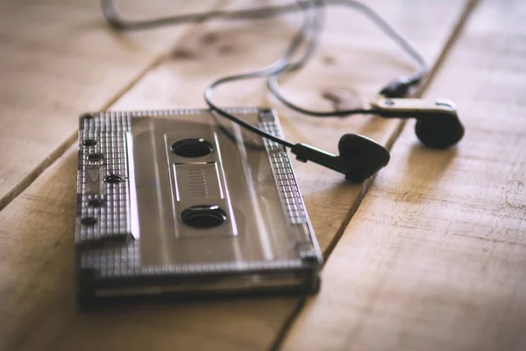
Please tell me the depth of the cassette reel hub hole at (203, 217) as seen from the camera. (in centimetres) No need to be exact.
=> Roughly 30 centimetres.
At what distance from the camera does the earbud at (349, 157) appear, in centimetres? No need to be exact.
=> Roughly 32 centimetres.
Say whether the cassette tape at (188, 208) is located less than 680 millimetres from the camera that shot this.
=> Yes.
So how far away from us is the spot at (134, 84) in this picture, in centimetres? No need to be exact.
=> Roughly 38 centimetres.
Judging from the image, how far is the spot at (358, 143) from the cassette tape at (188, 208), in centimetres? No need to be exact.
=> Roughly 5 centimetres.
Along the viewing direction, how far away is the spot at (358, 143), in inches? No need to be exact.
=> Roughly 12 inches.
